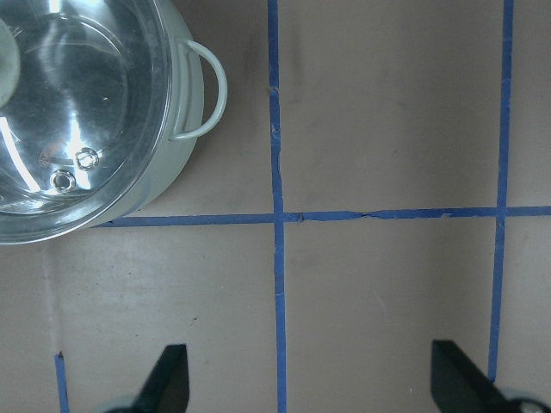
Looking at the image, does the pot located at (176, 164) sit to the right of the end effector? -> No
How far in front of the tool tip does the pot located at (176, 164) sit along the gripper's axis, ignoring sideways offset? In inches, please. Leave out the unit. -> 7.0
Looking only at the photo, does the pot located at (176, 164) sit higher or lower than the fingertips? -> Higher
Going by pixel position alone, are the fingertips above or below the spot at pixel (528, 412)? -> Above
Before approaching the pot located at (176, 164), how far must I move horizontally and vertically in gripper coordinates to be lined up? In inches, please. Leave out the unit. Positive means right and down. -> -3.7, -2.9
